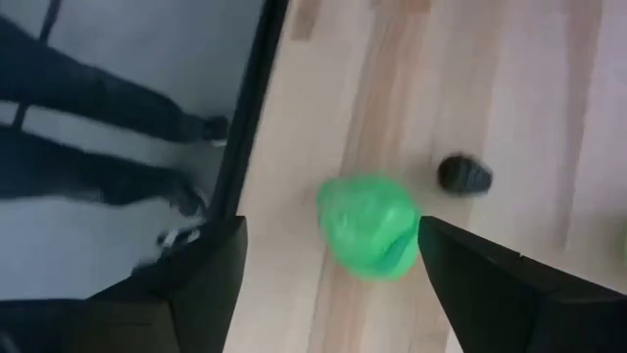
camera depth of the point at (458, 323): 3.4 in.
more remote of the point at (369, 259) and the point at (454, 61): The point at (454, 61).
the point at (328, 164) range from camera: 8.0 in.
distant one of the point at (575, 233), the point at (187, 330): The point at (575, 233).
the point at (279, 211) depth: 8.2 in.
